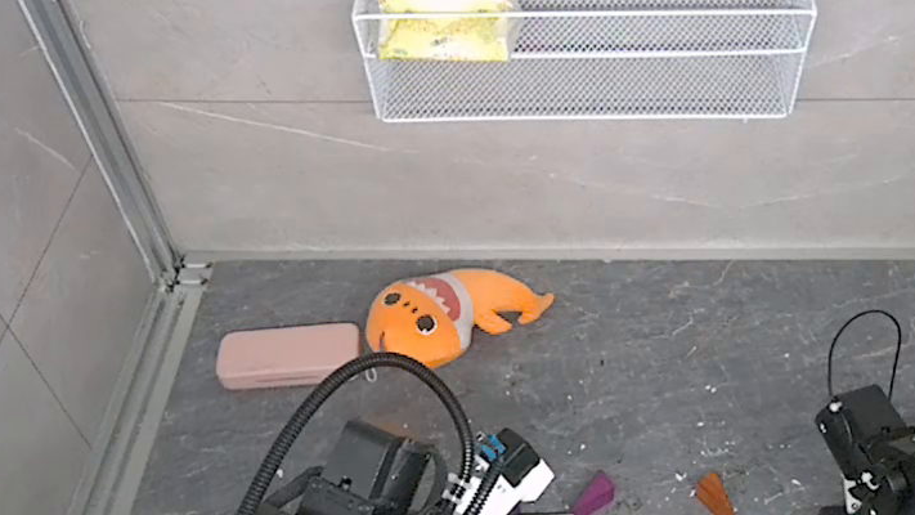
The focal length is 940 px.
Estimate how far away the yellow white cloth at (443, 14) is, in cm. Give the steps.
Actual size ~ 12.6 cm
Edge pixels: (376, 14), (510, 14)
Size in the image = 510 - 376 = 134 px
Distance = focal length * actual size / size in the image = 940 * 12.6 / 134 = 88.4 cm
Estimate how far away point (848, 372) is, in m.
1.114
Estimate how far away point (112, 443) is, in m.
1.105
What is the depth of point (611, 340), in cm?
114.8
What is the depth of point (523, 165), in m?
1.158
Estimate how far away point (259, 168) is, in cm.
116.3
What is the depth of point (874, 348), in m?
1.142
